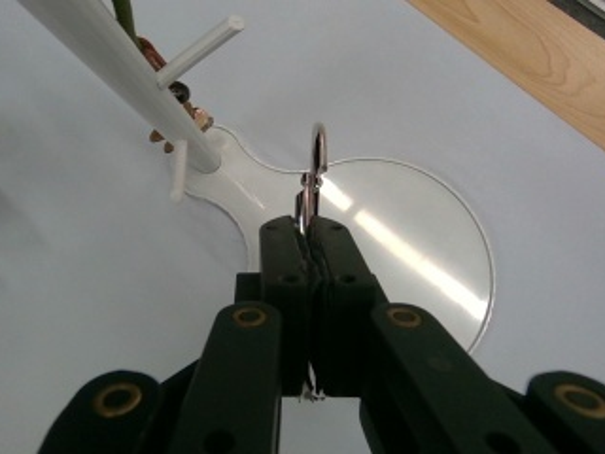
quick check: the spot at pixel (x=331, y=383) or the spot at pixel (x=207, y=106) closer to cam?

the spot at pixel (x=331, y=383)

what depth is the spot at pixel (x=269, y=57) at
Use mm.

~328 millimeters

What distance separates the spot at pixel (x=112, y=354) from the spot at pixel (x=207, y=106), in mm?

~210 millimeters

At what distance from the camera does the spot at pixel (x=553, y=307) appear, in mm?

~297 millimeters

Tell me the distance between the camera and the spot at pixel (x=112, y=354). Use mm.

~309 millimeters

What is the Euclidean distance between the spot at pixel (x=331, y=383) and the spot at pixel (x=233, y=70), in mm?

~297 millimeters

What's the length of the vector from the spot at pixel (x=269, y=57) to the spot at pixel (x=553, y=307), in mm?

~277 millimeters

